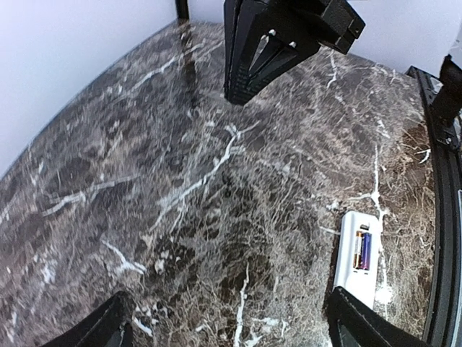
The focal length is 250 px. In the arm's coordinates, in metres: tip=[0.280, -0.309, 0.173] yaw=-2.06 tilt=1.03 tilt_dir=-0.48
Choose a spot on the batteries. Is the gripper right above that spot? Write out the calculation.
Batteries: at (363, 250)
Spot straight below the gripper: (232, 319)
Offset right in the image ≈ 0.148 m
Offset up in the image ≈ 0.060 m
Image right, in the arm's axes = (cos(yaw), sin(yaw)) = (cos(-2.06), sin(-2.06)) = (-0.470, -0.883)
Image up, in the arm's axes = (-sin(yaw), cos(yaw)) = (0.883, -0.470)
Move = offset right × image right + offset up × image up = 0.148 × (-0.470, -0.883) + 0.060 × (0.883, -0.470) = (-0.017, -0.159) m
New position = tip + move = (0.280, -0.309) + (-0.017, -0.159) = (0.263, -0.468) m
Length of the move = √((-0.017)² + (-0.159)²) = 0.160 m
Lined up (within 0.02 m)? 0.160 ≥ 0.02, so no
